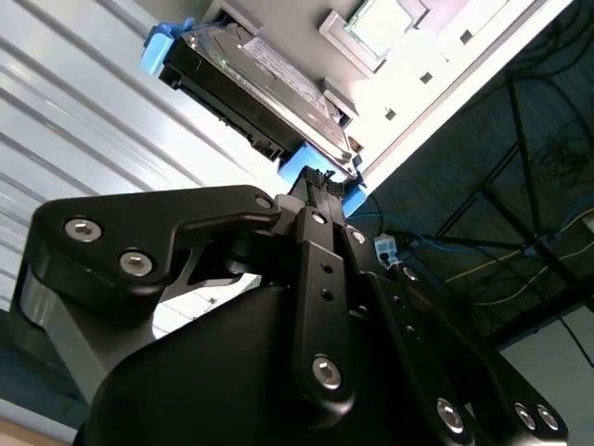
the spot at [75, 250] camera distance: 67 millimeters
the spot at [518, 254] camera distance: 1314 millimeters
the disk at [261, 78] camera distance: 172 millimeters
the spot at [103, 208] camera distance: 80 millimeters
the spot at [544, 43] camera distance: 1006 millimeters
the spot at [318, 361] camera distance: 66 millimeters
